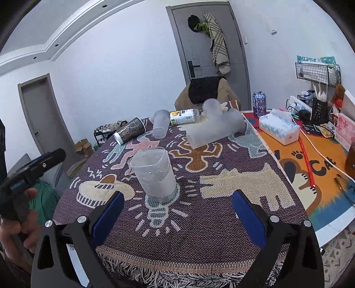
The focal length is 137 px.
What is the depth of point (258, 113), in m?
0.517
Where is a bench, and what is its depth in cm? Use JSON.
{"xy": [222, 221], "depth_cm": 20.7}
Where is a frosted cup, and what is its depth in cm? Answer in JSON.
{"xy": [216, 131], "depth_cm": 40.3}
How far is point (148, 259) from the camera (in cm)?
17.0
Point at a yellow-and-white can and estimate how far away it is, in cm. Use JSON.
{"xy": [184, 116], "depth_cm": 59.0}
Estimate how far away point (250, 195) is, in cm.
23.2
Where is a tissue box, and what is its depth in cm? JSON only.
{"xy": [280, 127], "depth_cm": 33.2}
